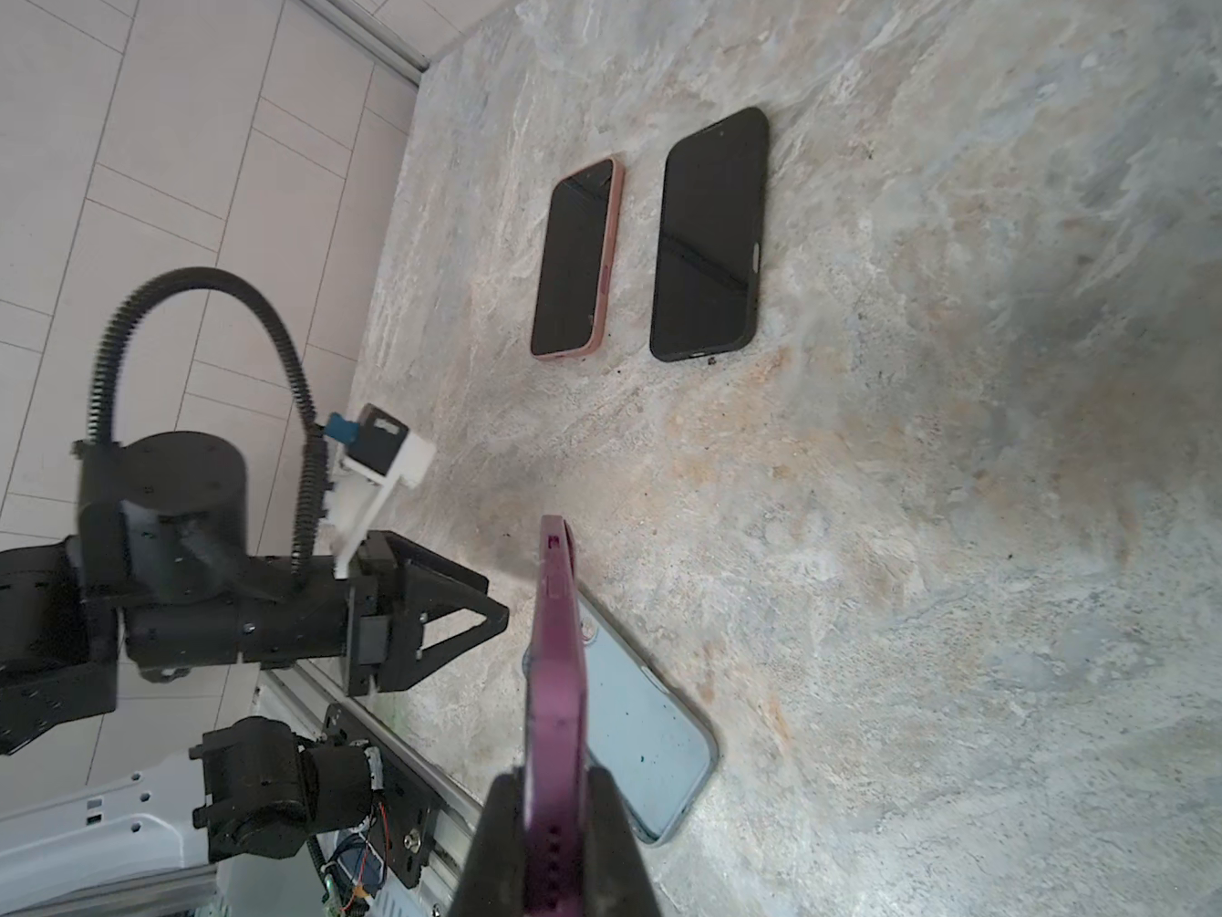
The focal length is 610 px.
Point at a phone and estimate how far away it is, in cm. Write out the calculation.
Pixel: (717, 162)
Opposite edges: (700, 355), (721, 120)
Size in the image = √((721 - 700)² + (355 - 120)²) = 236 px
Real size ≈ 15.2 cm
Depth = focal length × real size / size in the image = 610 × 15.2 / 236 = 39.3 cm
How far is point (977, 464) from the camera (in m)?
0.28
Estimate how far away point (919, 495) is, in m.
0.29
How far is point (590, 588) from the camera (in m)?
0.42
